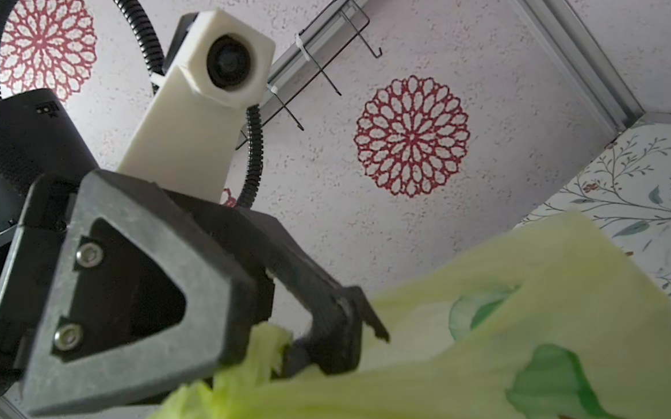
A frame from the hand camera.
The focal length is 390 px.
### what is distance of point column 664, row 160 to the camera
Around 48.5 centimeters.

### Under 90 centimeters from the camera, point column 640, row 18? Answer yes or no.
Yes.

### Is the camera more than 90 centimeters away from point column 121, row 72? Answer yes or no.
No.

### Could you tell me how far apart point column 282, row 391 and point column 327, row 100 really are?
Around 51.2 centimeters.

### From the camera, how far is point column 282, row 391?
Around 8.8 centimeters.

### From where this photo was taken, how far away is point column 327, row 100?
Around 56.4 centimeters.

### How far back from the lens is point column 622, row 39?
Around 51.8 centimeters.

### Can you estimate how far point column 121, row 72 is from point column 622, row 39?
Around 67.4 centimeters.

